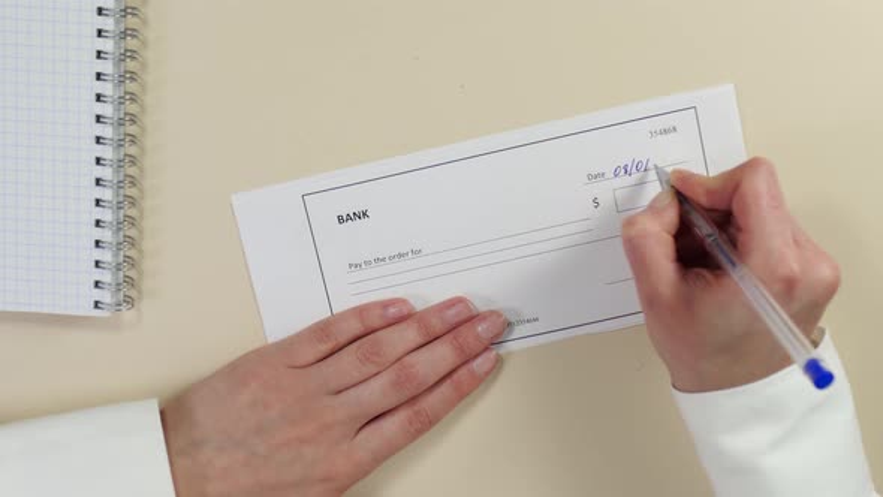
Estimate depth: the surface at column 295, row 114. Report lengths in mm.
646 millimeters
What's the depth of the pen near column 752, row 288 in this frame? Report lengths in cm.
52.8 centimeters
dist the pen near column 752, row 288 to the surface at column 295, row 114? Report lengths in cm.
26.4 centimeters
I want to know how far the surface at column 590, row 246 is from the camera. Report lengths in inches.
25.4 inches
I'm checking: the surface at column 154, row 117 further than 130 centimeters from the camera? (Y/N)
N
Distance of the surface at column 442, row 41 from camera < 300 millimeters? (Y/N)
N
